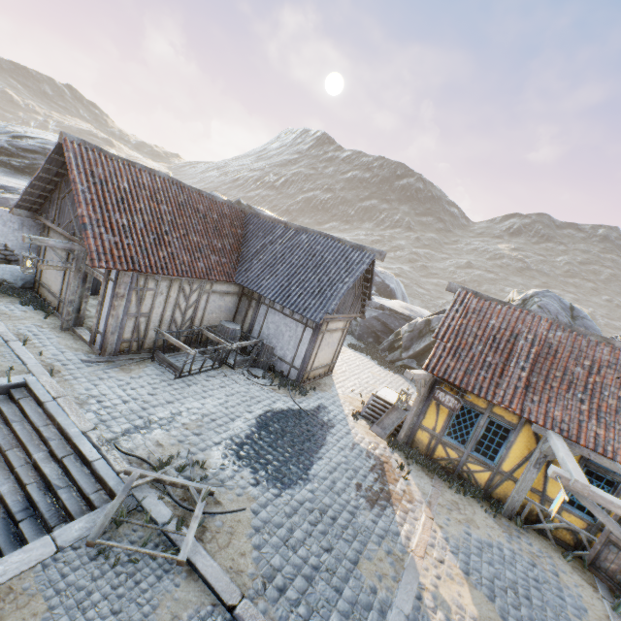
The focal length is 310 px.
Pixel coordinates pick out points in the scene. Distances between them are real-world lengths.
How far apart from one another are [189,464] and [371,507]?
442 cm

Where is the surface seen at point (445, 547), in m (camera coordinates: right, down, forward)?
(3.11, 5.46, 7.14)

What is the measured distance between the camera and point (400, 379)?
58.5 ft

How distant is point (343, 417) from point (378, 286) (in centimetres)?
2447

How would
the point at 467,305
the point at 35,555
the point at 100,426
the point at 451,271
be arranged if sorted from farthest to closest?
1. the point at 451,271
2. the point at 467,305
3. the point at 100,426
4. the point at 35,555

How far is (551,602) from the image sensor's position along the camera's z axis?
22.0 feet

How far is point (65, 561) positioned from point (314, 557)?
13.1 ft

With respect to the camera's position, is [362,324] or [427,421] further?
[362,324]

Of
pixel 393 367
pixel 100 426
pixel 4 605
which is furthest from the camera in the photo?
pixel 393 367

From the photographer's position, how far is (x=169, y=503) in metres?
5.87

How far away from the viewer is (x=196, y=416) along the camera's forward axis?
28.0 ft

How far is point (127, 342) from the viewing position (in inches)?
398

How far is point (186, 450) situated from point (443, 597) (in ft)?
19.8

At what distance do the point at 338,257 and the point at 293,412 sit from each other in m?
6.28

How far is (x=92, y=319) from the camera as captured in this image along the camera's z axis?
11906 mm

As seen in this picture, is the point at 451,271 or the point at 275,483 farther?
the point at 451,271

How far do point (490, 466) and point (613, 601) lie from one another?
344 centimetres

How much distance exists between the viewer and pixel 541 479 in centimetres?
881

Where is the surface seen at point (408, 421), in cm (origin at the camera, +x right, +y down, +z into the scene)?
(332, 374, 1045)

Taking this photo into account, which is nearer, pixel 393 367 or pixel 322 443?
pixel 322 443

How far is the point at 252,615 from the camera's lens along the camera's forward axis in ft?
15.0

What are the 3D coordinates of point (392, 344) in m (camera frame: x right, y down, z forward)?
(5.56, 2.33, 21.05)

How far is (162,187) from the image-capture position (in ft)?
37.9
